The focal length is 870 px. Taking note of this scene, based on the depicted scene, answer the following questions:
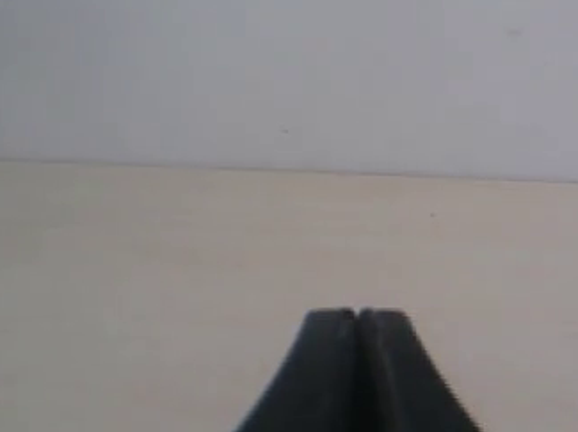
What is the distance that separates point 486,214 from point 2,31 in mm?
384

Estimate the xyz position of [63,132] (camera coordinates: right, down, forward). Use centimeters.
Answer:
(-17.6, -6.6, 70.1)

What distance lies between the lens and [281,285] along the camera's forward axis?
56.0cm

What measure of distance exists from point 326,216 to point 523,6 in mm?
216

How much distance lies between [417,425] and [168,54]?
0.603m

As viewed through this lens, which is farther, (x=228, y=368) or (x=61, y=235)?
(x=61, y=235)

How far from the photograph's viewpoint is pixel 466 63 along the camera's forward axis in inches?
25.94

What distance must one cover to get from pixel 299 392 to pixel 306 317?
0.395 meters

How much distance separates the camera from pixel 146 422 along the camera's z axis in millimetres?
448

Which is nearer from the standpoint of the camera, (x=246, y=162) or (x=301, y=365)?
(x=301, y=365)

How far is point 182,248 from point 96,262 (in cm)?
5.5

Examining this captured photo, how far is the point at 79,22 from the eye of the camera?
0.653 meters

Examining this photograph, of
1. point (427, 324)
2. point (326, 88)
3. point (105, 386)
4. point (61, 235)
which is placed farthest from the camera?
point (326, 88)

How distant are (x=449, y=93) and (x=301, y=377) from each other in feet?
1.966

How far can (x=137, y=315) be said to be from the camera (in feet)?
1.734

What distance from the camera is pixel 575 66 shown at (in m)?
0.658

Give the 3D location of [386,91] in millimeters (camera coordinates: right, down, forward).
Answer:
(76, -97, 673)

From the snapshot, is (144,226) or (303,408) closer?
(303,408)

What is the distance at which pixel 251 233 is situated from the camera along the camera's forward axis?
0.618m

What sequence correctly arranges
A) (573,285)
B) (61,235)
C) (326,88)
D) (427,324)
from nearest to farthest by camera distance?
(427,324) → (573,285) → (61,235) → (326,88)

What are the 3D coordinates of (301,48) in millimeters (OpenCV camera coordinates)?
(9, -127, 658)

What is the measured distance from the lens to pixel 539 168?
70.3cm

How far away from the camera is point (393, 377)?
9.7 cm
